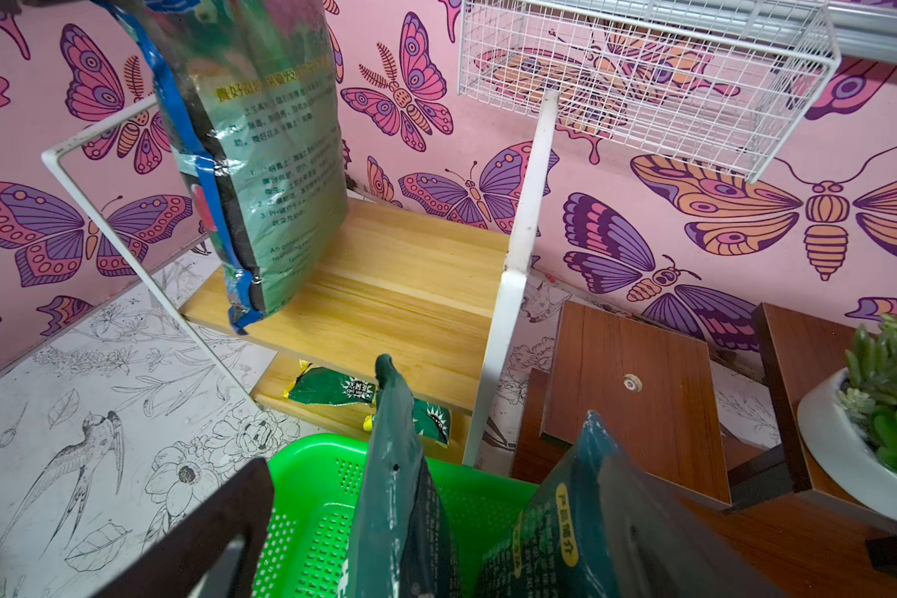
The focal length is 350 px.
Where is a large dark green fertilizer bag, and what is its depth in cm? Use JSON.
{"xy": [231, 36], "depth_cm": 17.3}
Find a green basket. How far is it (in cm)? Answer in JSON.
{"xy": [315, 470], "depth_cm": 37.3}
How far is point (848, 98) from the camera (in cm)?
34.9
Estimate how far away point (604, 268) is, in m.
0.60
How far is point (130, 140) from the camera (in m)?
0.58
